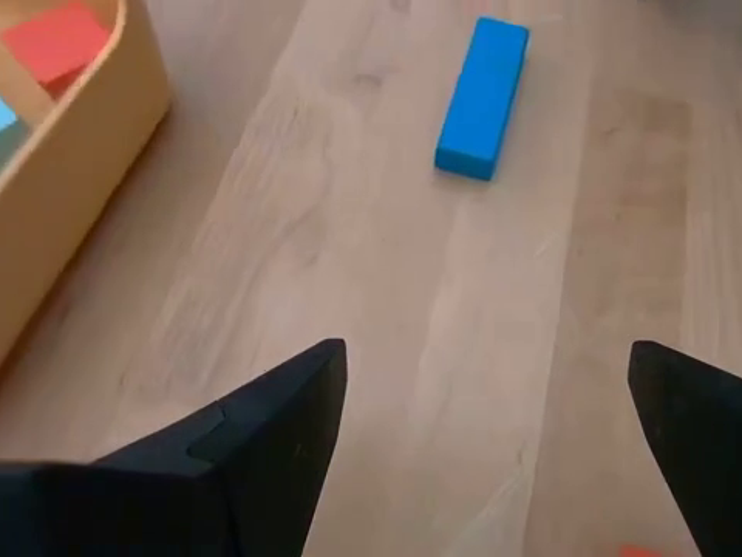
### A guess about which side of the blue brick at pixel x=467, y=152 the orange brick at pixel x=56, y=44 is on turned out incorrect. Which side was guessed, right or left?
Right.

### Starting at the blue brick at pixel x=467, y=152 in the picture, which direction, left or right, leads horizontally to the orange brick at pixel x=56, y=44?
Left.

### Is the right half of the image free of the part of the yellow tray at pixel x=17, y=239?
Yes.

